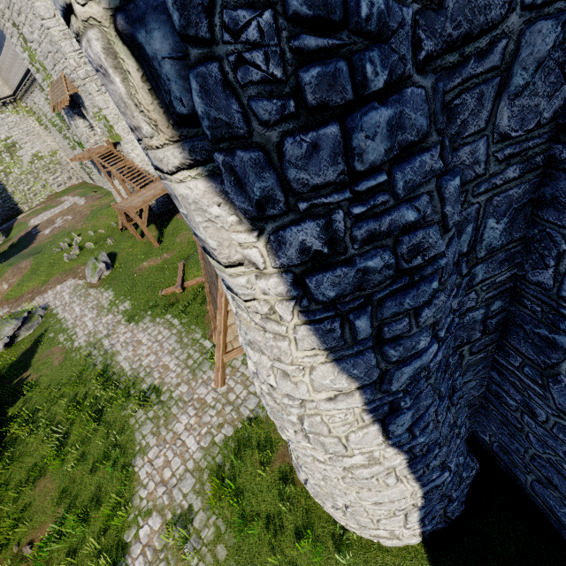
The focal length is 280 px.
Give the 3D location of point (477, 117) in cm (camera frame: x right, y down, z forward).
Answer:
(151, -129, 220)

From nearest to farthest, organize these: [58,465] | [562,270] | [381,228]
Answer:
[381,228]
[562,270]
[58,465]

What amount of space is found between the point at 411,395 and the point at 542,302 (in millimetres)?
1957

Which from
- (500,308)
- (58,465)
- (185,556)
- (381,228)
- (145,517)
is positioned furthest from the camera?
(58,465)

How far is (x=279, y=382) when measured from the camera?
3.15 meters

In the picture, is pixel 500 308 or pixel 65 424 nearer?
pixel 500 308

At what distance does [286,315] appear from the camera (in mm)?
2484

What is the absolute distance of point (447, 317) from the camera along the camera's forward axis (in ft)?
11.1

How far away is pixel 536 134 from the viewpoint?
8.15 feet

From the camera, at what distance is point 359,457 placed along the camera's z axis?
12.2 ft

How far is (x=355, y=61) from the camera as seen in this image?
62.6 inches

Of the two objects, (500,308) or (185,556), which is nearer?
(500,308)

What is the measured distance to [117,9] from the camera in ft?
4.35

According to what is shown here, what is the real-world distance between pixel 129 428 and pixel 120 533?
3081 millimetres

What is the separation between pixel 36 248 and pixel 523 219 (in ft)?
128

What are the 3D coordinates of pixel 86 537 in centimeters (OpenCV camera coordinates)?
(-547, 707, 787)

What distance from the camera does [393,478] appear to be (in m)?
4.29

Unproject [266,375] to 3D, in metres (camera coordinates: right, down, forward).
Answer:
(-0.19, 1.08, 3.32)

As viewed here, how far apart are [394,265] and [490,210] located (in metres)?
1.37

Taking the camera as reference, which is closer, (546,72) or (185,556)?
(546,72)

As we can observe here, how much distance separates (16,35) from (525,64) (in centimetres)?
3334

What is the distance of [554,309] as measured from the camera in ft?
10.9

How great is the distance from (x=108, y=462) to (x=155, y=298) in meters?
8.40
